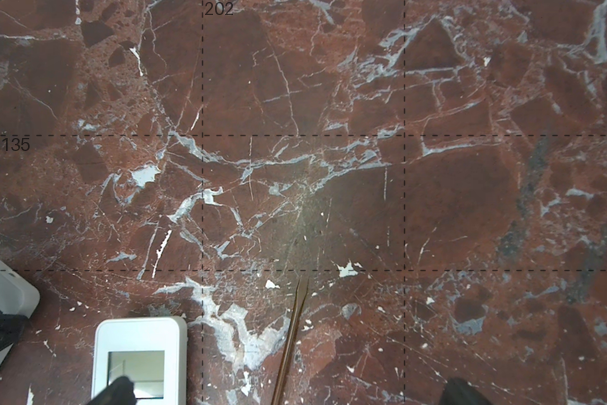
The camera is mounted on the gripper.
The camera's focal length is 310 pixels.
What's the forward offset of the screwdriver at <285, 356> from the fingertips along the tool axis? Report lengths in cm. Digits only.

7.1

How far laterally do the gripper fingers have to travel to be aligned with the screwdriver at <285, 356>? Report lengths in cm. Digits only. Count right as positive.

0.2

